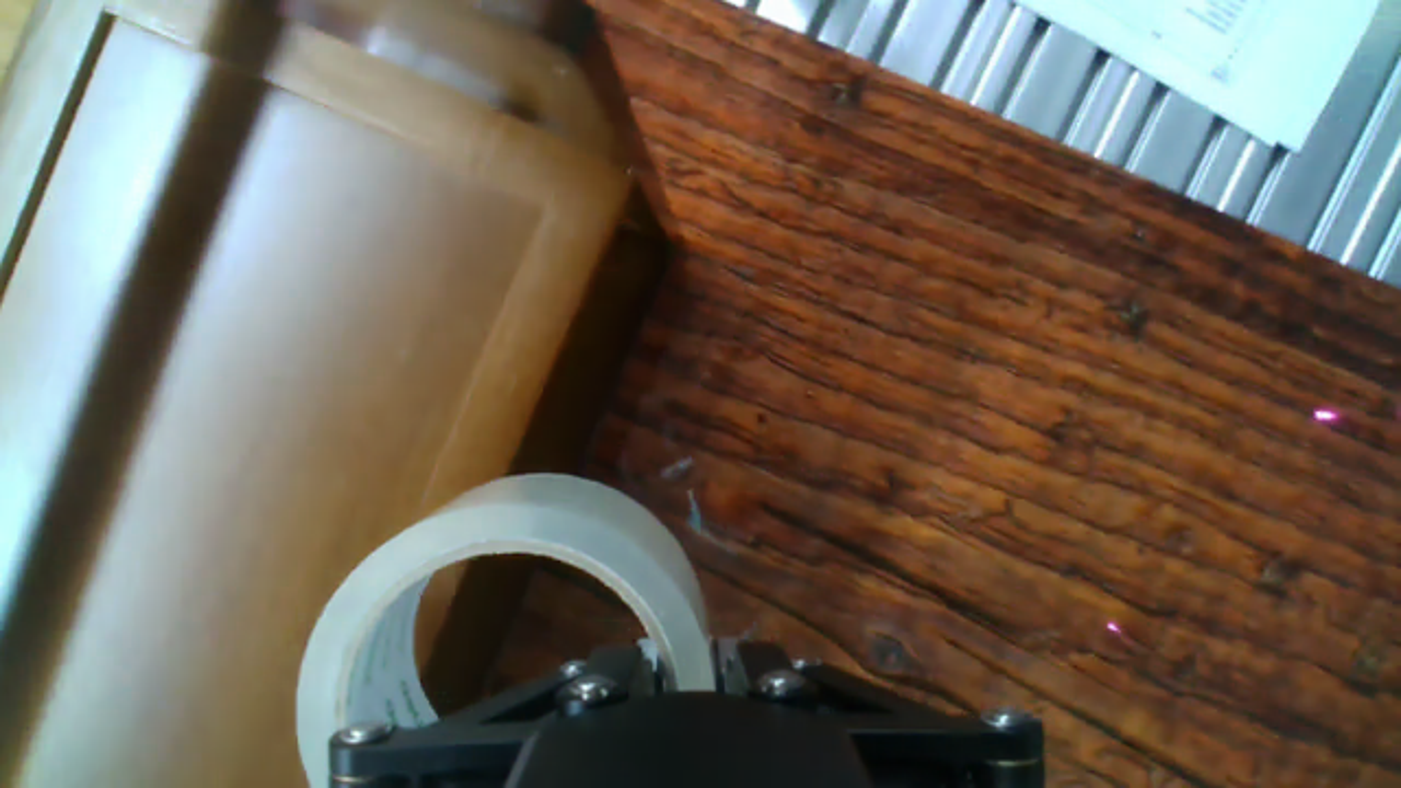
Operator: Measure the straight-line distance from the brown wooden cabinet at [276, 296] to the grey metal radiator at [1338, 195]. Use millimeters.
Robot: 586 mm
